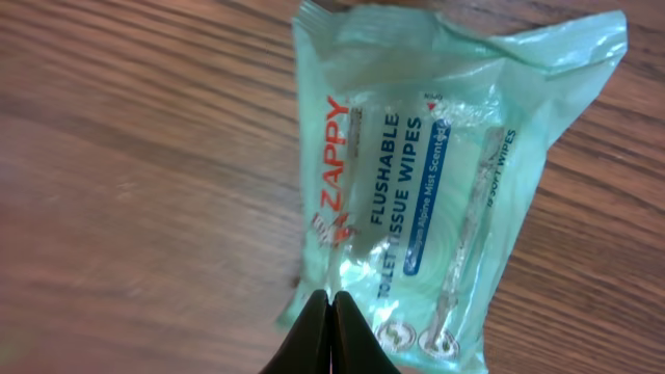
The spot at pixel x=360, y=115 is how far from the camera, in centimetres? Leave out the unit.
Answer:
10.0
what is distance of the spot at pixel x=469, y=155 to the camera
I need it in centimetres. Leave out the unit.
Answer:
10.0
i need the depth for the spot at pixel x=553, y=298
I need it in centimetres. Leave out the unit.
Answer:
13.8
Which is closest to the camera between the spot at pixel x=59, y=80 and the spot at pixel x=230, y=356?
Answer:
spot at pixel x=59, y=80
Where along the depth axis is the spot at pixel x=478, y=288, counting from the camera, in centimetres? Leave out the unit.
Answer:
11.7
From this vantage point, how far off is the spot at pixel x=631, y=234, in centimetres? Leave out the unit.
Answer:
12.1
